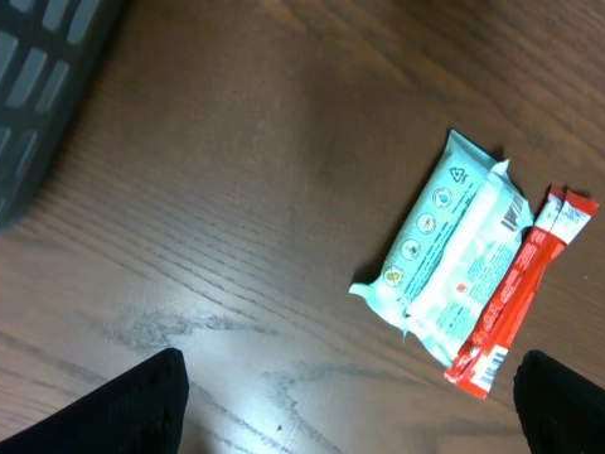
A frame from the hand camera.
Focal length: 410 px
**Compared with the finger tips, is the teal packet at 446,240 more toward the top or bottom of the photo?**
Top.

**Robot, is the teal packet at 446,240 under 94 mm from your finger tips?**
No.

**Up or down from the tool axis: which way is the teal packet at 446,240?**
Down.

